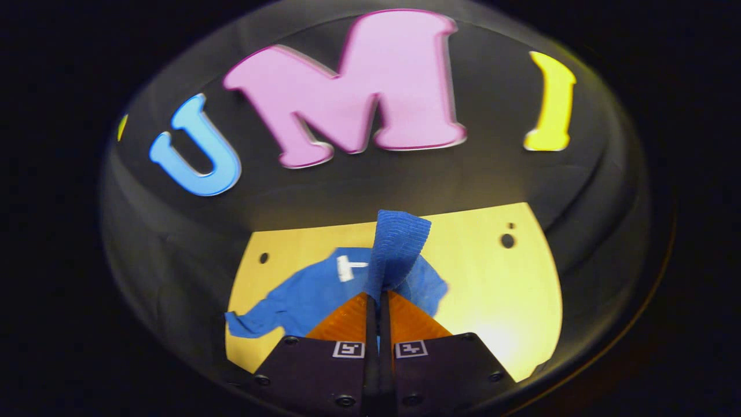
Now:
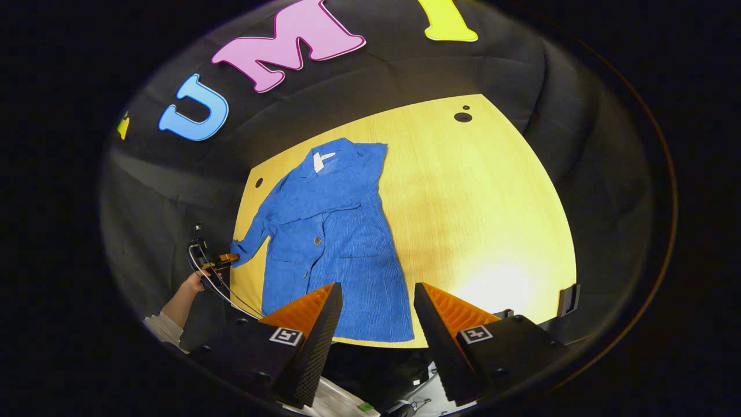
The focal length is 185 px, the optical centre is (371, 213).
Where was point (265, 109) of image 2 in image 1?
[287, 188]
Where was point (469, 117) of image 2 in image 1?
[513, 241]
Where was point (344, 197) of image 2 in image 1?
hidden
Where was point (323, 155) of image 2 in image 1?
[352, 262]
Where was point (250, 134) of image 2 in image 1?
[261, 206]
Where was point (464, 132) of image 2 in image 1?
[505, 261]
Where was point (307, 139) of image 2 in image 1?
[328, 225]
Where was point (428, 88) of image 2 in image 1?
[480, 199]
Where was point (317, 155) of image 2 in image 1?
[343, 259]
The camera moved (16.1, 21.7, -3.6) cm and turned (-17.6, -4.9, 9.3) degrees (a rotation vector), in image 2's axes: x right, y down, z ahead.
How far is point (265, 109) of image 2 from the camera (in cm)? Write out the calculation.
In image 1: (287, 188)
Lens distortion: too large to triangulate
Depth ≈ 43.9 cm
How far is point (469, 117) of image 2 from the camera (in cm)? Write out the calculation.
In image 1: (513, 241)
Lens distortion: too large to triangulate
Depth ≈ 43.2 cm
